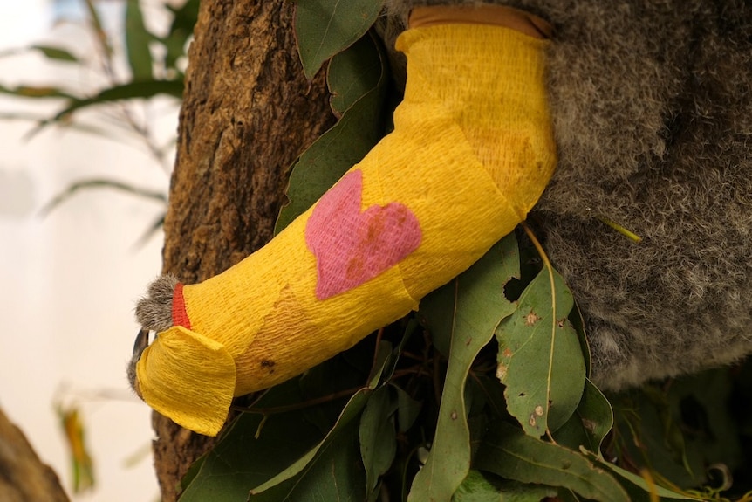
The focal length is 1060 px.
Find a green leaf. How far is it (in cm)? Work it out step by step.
Pixel: (336, 148)
Edge pixels: (275, 232), (385, 66)
Apparent size = sqrt((385 - 275)**2 + (232 - 66)**2) = 199 px
True size ~ 8.4 cm
Depth = focal length * true size / apparent size = 1060 * 8.4 / 199 = 44.7 cm
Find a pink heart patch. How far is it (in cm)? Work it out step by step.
Pixel: (357, 237)
Edge pixels: (317, 267), (402, 204)
Apparent size = sqrt((402 - 317)**2 + (267 - 204)**2) = 106 px
True size ~ 3.9 cm
Depth = focal length * true size / apparent size = 1060 * 3.9 / 106 = 39.0 cm
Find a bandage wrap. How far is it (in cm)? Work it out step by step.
Pixel: (371, 227)
Edge pixels: (168, 416), (545, 45)
Apparent size = sqrt((545 - 168)**2 + (416 - 45)**2) = 529 px
True size ~ 19.3 cm
Depth = focal length * true size / apparent size = 1060 * 19.3 / 529 = 38.7 cm
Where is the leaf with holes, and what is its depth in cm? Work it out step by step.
Pixel: (542, 357)
Edge pixels: (540, 436), (543, 268)
Apparent size = sqrt((543 - 540)**2 + (436 - 268)**2) = 168 px
True size ~ 6.6 cm
Depth = focal length * true size / apparent size = 1060 * 6.6 / 168 = 41.6 cm
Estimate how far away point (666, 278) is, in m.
0.410
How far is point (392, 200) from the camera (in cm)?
38.3
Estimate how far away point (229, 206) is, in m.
0.479
